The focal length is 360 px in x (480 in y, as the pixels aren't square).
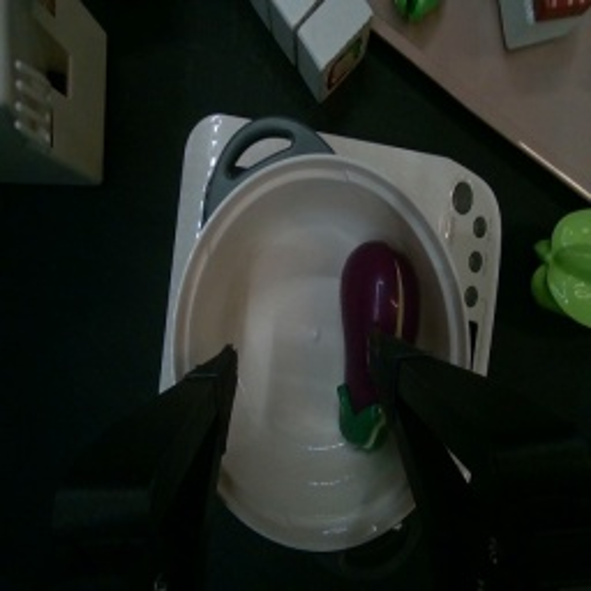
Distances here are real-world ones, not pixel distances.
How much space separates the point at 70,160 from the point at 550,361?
28.8 cm

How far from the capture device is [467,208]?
202 mm

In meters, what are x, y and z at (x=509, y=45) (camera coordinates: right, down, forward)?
(0.123, -0.110, 0.208)

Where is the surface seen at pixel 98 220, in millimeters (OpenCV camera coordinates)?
(-124, -37, 225)

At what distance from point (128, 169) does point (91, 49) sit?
0.052m

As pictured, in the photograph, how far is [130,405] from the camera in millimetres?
227

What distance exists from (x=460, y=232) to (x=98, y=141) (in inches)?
8.49

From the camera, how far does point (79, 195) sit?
0.225 metres

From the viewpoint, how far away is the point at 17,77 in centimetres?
14.7

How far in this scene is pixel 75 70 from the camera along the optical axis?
0.188 m

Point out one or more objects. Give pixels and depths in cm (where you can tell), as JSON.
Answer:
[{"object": "eggplant", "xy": [375, 324]}, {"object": "white pot", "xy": [278, 278], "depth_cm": 18.9}]

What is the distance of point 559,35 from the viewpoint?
20.3 cm

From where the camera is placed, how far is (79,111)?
0.195 metres

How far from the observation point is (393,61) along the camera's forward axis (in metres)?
0.215

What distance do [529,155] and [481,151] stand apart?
0.027 m
